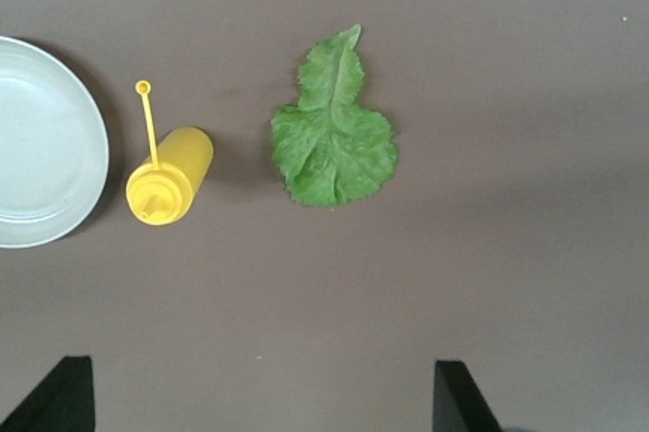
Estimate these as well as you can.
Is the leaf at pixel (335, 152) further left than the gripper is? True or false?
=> false
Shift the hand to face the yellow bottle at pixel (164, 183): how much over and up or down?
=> You point straight at the yellow bottle at pixel (164, 183) after moving 9 cm to the left and 2 cm up.
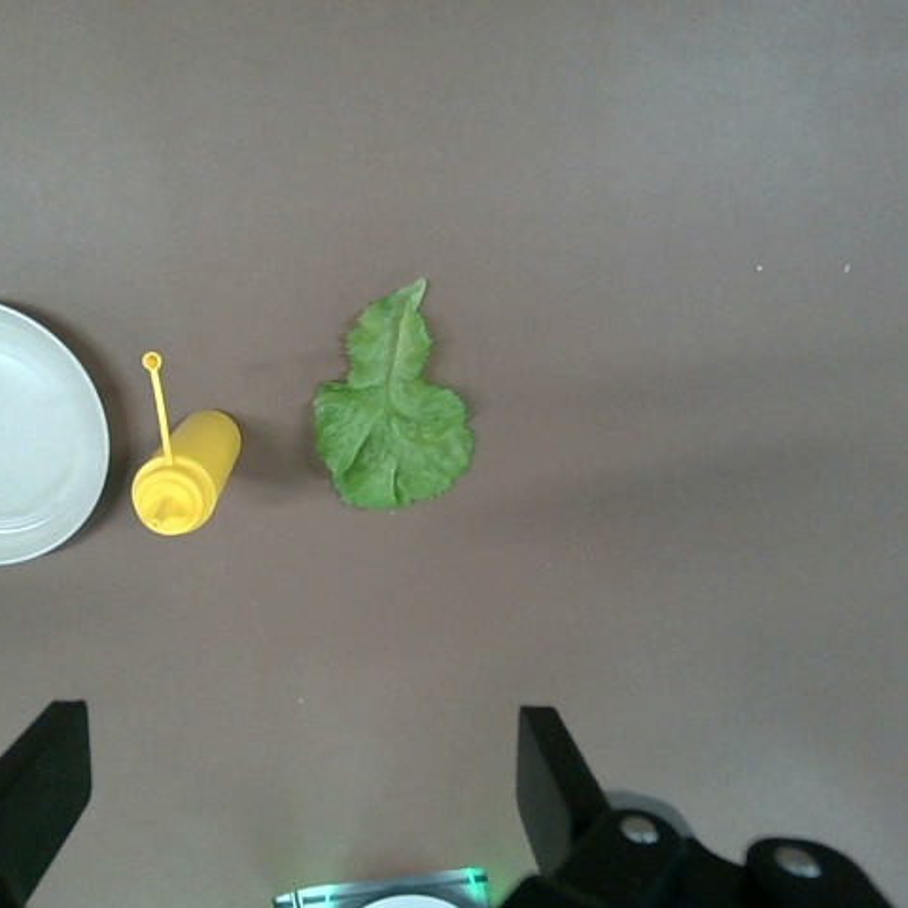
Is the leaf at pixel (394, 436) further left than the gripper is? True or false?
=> false
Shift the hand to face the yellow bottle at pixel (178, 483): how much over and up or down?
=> You point straight at the yellow bottle at pixel (178, 483) after moving 9 cm to the left and 2 cm up.
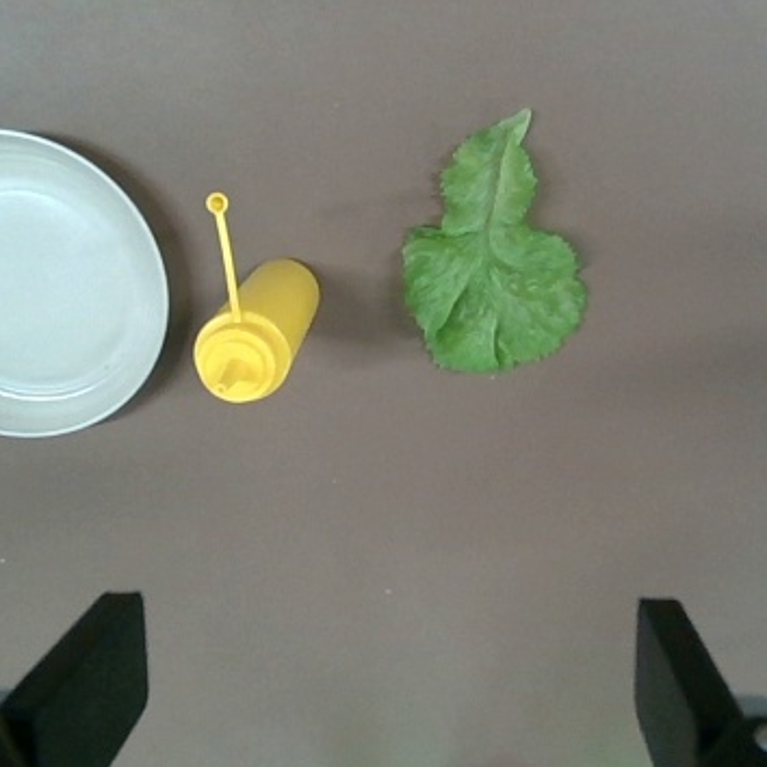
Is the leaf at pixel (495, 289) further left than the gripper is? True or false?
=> false
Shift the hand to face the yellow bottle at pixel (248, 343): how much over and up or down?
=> You point straight at the yellow bottle at pixel (248, 343) after moving 9 cm to the left and 2 cm up.
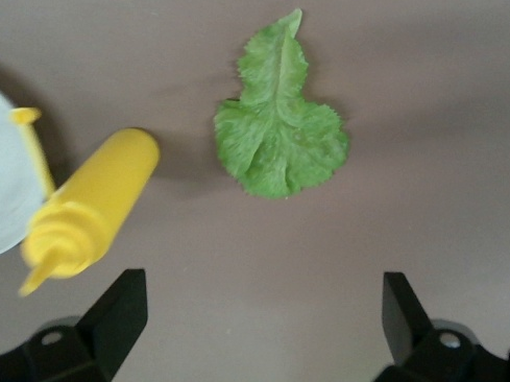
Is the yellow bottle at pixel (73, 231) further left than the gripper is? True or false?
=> true
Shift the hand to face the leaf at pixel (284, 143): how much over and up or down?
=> You point straight at the leaf at pixel (284, 143) after moving 0 cm to the right and 3 cm up.
